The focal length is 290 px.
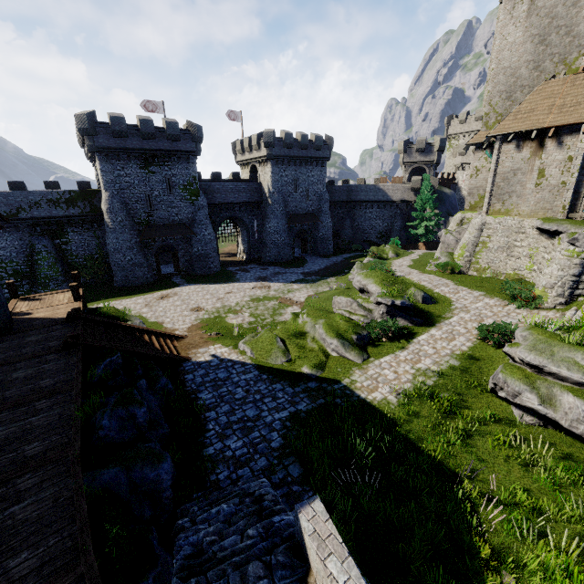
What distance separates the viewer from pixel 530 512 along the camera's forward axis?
275 inches

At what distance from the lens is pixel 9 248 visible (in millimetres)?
29391

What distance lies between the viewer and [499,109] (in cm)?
2350

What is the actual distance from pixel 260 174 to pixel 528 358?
39.7 m

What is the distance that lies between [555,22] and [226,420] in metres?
32.1

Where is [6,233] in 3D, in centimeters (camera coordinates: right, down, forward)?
(-2831, -584, 2898)

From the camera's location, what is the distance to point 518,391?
9.33m

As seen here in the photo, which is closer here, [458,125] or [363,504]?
[363,504]

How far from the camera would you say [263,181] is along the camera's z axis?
137 ft

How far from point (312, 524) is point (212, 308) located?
2189 centimetres

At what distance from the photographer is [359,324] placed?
51.0 ft

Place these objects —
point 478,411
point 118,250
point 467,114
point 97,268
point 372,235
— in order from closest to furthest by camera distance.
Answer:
point 478,411 → point 118,250 → point 97,268 → point 372,235 → point 467,114

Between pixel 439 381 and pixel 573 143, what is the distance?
18.7 m

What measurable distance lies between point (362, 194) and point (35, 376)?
157 feet

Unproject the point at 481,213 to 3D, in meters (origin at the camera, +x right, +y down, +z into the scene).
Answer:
(16.53, -6.89, 25.48)

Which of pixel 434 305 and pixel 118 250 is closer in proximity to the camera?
pixel 434 305

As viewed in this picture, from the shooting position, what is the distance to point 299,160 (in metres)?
41.6

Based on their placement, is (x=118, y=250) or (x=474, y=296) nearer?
(x=474, y=296)

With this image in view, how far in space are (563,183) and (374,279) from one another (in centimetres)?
1376

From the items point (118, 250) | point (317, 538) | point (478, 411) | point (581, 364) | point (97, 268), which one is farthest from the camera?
point (97, 268)

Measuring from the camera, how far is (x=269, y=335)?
1488 centimetres

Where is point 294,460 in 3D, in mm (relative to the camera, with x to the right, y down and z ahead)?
(67, 4968, 8617)

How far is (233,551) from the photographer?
5.10 metres
